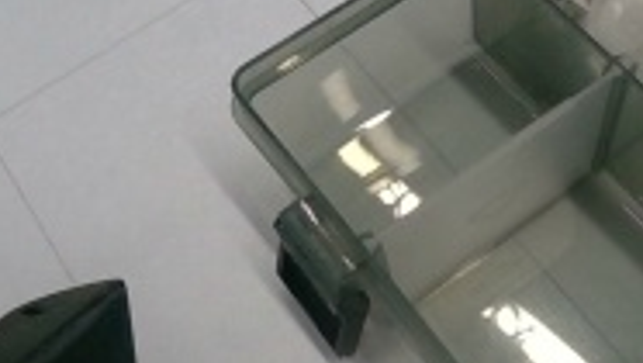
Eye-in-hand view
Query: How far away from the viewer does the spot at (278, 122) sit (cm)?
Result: Depth: 20.6 cm.
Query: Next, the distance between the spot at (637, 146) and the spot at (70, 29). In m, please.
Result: Just about 0.163 m.
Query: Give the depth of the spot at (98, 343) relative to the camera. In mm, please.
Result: About 83 mm.
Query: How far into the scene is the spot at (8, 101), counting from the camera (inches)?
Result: About 8.9 in from the camera.
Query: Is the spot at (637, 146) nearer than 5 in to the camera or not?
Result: no
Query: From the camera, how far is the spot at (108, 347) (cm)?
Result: I'd say 8.6 cm.
